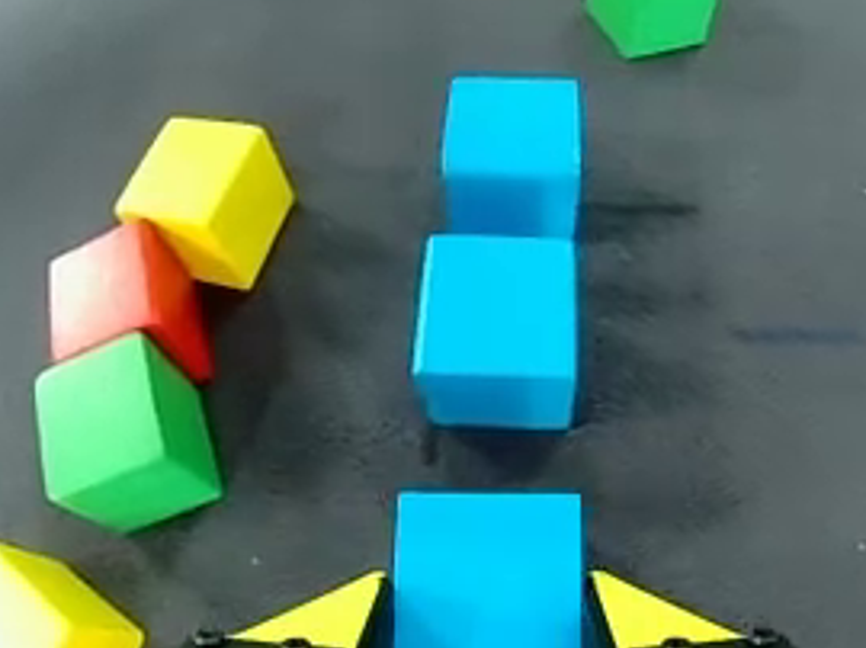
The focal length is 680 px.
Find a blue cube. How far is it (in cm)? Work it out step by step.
Pixel: (485, 566)
Opposite edges: (392, 585), (582, 585)
Apparent span = 582 - 392 = 190 px
Actual span ≈ 3.0 cm
Distance from the camera = focal length × actual span / apparent span = 680 × 3.0 / 190 = 10.7 cm
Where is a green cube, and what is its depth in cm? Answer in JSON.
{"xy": [129, 463], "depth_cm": 11.5}
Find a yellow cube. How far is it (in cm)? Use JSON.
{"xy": [30, 633], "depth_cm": 9.8}
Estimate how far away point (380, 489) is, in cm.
14.4
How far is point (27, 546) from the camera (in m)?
0.135
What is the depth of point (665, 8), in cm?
18.4
